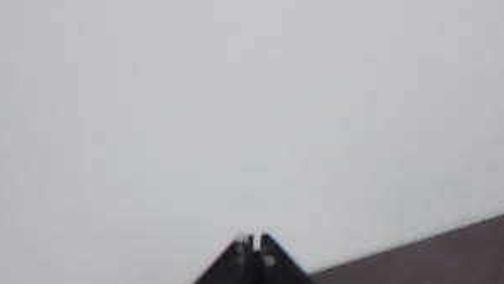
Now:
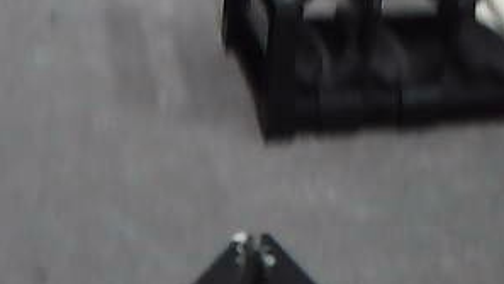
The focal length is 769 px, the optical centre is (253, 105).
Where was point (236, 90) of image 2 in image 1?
out of view
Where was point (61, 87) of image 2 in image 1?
out of view
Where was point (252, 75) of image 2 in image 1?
out of view
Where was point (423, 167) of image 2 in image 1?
out of view
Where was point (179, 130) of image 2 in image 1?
out of view
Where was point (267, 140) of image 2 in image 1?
out of view
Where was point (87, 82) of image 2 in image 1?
out of view
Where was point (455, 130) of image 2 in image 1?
out of view
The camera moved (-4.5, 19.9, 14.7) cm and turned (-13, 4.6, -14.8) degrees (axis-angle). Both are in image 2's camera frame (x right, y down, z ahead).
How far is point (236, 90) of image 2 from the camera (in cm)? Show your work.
In image 1: out of view, so can't triangulate
Estimated depth ≈ 44.2 cm
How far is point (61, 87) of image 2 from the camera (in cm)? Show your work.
In image 1: out of view, so can't triangulate
Estimated depth ≈ 42.9 cm
